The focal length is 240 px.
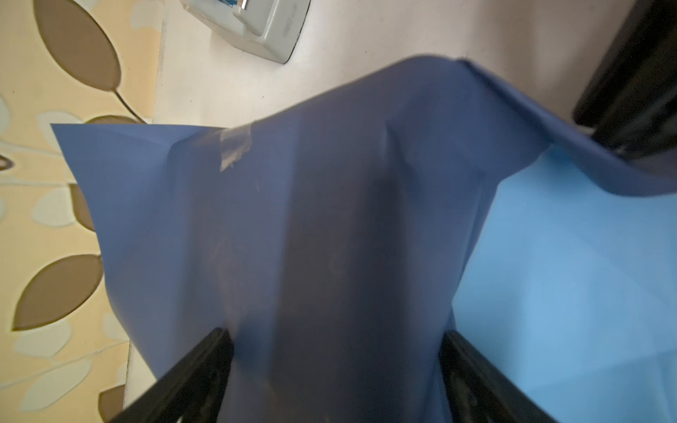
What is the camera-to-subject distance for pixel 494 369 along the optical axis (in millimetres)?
71

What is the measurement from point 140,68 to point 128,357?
1.529 ft

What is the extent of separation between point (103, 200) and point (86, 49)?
0.360m

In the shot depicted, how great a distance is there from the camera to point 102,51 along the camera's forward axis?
345mm

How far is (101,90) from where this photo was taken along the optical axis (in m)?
0.352

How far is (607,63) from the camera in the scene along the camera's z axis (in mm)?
67

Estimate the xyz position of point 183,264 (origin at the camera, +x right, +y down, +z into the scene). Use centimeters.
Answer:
(-8.0, 2.6, 12.2)

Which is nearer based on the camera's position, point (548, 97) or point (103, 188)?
point (548, 97)

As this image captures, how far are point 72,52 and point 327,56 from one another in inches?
15.92

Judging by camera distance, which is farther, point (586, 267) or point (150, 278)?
point (150, 278)

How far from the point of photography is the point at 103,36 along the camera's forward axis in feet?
1.127

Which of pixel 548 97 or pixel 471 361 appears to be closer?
pixel 471 361

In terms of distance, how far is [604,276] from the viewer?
0.289 feet

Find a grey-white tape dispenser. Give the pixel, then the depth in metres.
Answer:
(263, 25), 0.169 metres

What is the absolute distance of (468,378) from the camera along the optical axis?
2.96 inches

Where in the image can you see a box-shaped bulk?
(330, 201)

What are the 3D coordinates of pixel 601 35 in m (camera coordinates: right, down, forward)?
(0.101, -0.063, 0.091)

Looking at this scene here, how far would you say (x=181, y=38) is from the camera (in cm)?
32.1

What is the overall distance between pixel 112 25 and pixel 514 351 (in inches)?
22.57
